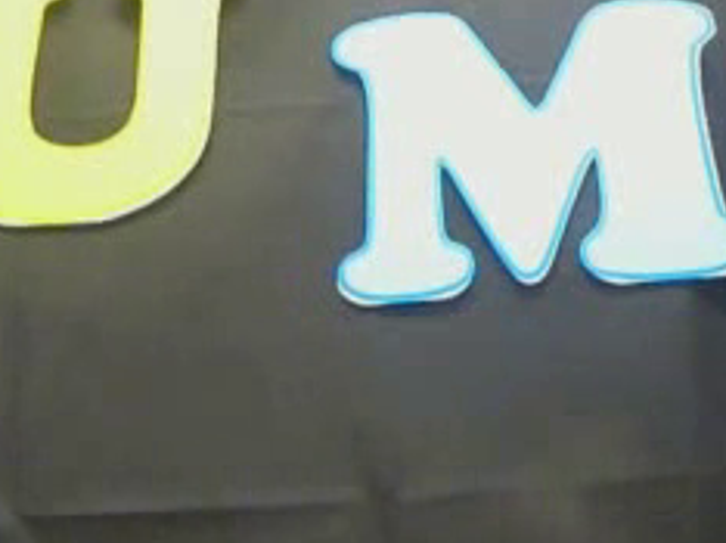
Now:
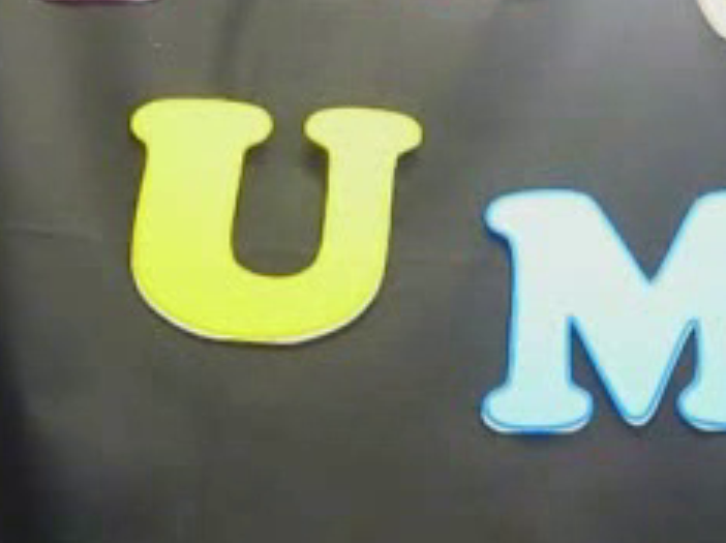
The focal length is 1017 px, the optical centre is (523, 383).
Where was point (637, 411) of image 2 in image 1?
[530, 266]
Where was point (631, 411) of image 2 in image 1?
[522, 267]
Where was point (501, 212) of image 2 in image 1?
[350, 44]
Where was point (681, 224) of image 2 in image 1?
[570, 40]
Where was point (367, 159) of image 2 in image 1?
[188, 0]
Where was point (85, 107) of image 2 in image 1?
out of view
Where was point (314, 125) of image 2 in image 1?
out of view
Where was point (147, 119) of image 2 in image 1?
out of view
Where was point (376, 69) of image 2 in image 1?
out of view
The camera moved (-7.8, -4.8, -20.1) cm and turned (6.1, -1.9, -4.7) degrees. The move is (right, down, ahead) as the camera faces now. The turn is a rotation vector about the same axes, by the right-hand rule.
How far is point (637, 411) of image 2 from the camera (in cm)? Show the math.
Match in image 1: (530, 266)
Lens distortion: too large to triangulate
Estimated depth: about 102.4 cm
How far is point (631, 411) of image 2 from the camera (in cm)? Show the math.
Match in image 1: (522, 267)
Lens distortion: too large to triangulate
Estimated depth: about 102.4 cm
